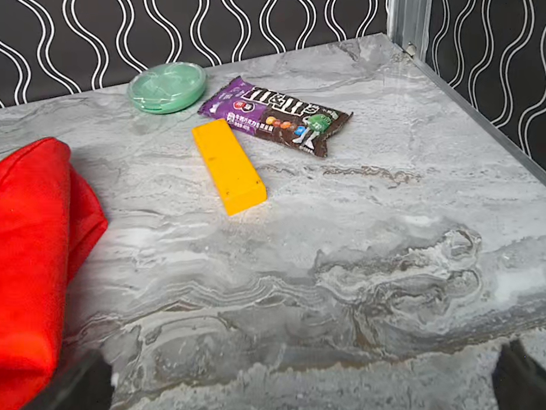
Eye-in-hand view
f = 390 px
What's the camera depth reading for point <497, 265>?
22.5 centimeters

Find the depth of point <325, 3>.
45.1 centimeters

What's the camera depth reading for point <133, 105>?
39.1 centimeters

